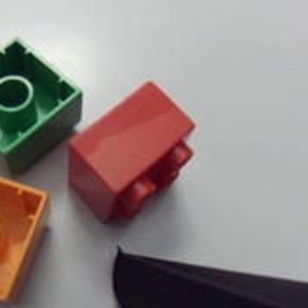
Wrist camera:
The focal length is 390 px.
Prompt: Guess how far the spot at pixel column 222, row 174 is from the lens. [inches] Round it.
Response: 6

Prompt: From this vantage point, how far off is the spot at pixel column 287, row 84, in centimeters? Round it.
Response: 17

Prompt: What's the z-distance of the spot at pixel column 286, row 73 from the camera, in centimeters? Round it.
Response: 17

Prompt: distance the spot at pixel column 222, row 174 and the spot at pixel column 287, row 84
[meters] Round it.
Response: 0.06

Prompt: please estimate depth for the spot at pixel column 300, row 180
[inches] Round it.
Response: 6

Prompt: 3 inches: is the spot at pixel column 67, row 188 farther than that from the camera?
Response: yes

